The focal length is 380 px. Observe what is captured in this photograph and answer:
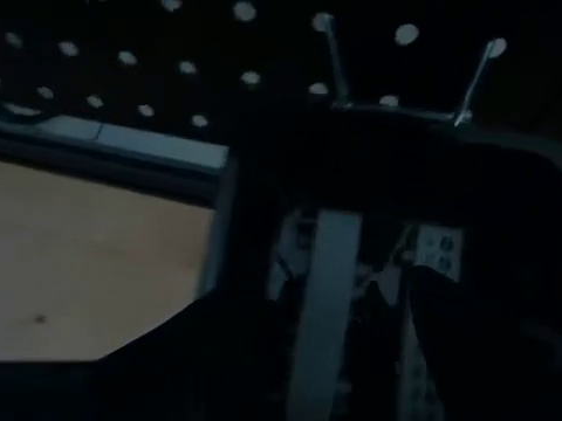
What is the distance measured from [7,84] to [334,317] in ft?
0.759

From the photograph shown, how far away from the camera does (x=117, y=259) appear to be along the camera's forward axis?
9.00 inches

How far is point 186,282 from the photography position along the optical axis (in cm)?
21.9

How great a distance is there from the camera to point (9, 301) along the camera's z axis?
217 mm

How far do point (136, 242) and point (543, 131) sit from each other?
222 millimetres

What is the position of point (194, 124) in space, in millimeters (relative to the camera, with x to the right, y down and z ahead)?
(-48, -48, 215)

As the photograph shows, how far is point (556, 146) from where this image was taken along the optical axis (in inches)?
4.15

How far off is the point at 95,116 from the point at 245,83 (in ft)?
0.347

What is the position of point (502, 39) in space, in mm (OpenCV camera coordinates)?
(81, -63, 134)

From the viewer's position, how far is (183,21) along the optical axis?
16.4 centimetres

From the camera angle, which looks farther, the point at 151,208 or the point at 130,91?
the point at 151,208

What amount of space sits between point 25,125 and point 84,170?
1.99 inches

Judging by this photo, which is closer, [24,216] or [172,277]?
[172,277]

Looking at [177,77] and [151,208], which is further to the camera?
[151,208]

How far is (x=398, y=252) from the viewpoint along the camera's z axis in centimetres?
14.2

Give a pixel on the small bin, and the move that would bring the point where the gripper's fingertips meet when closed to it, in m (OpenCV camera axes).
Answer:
[390, 176], offset (0.022, -0.031, 0.020)

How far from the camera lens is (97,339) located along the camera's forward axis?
20.3cm

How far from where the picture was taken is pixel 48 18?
0.593ft
